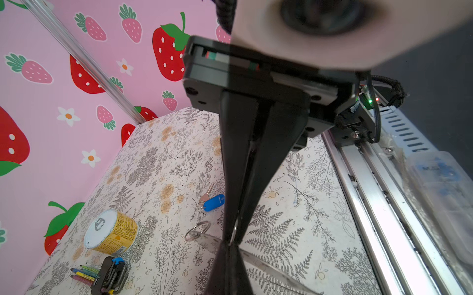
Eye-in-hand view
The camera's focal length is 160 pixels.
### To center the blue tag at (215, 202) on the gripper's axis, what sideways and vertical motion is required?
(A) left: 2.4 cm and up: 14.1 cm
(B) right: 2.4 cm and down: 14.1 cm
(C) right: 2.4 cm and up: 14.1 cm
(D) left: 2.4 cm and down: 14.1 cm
(D) left: 2.4 cm and down: 14.1 cm

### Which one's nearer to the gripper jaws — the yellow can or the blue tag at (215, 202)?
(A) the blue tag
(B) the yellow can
(A) the blue tag

